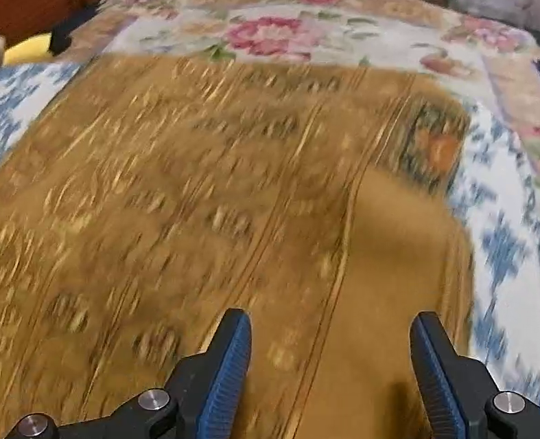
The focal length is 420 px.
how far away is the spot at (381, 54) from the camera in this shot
94.9cm.
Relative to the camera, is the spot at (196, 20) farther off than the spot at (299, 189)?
Yes.
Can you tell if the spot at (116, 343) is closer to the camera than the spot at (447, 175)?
Yes.
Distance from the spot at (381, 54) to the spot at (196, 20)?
56.0cm.
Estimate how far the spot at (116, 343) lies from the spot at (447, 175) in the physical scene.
18.5cm.
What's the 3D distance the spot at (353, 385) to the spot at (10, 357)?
14.4cm.
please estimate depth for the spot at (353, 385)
13.3cm.
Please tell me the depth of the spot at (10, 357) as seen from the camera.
15.3cm.
